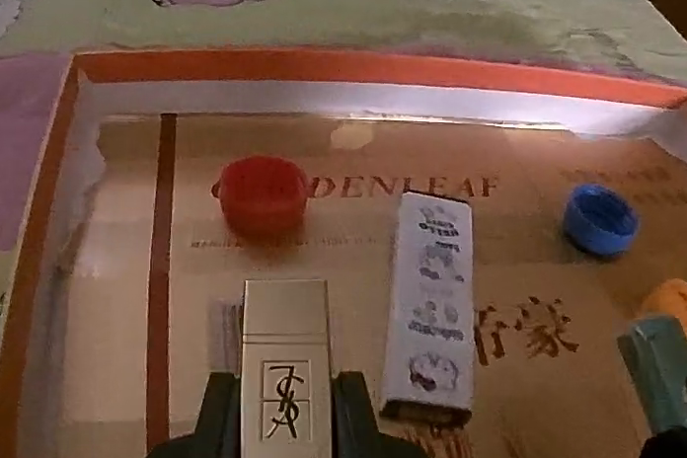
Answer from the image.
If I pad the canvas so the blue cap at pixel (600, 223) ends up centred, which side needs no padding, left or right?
left
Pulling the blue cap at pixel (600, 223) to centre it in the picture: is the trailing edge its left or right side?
right
